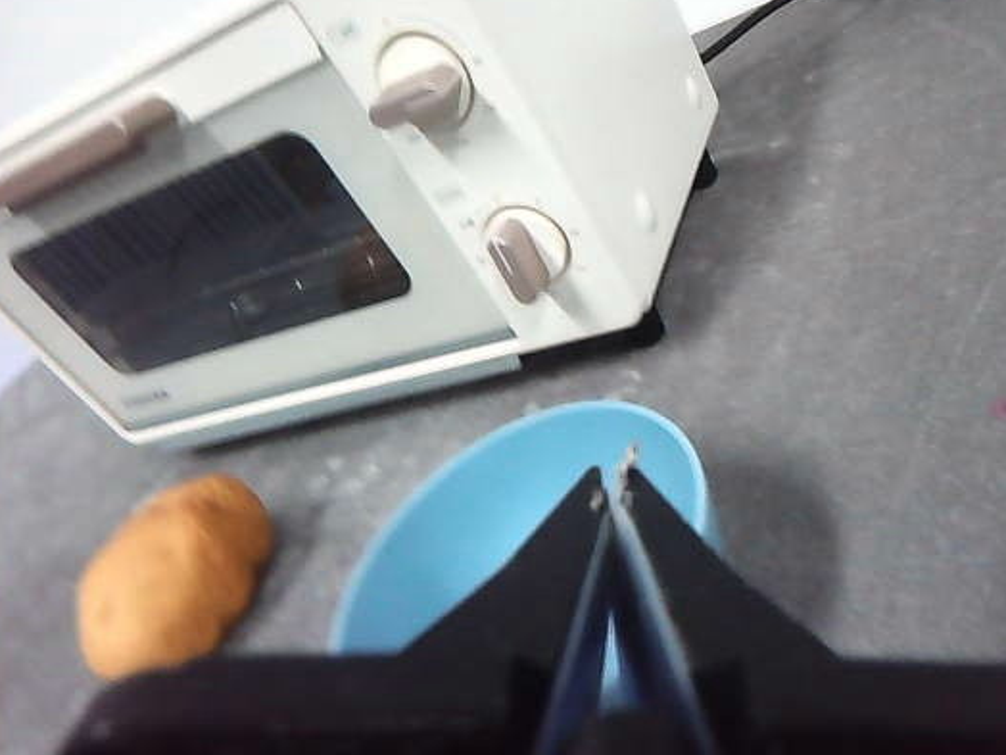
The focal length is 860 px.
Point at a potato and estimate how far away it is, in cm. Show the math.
Position in the image: (171, 573)
Edge pixels: (117, 530), (227, 632)
Size in pixels = sqrt((227 - 117)^2 + (632 - 530)^2) = 150 px
Real size: about 6.5 cm
Distance from the camera = focal length * real size / size in pixels = 860 * 6.5 / 150 = 37.3 cm
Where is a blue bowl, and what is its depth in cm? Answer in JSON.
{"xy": [486, 536], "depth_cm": 30.3}
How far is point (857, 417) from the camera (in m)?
0.309
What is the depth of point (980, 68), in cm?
47.1
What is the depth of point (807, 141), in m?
0.500
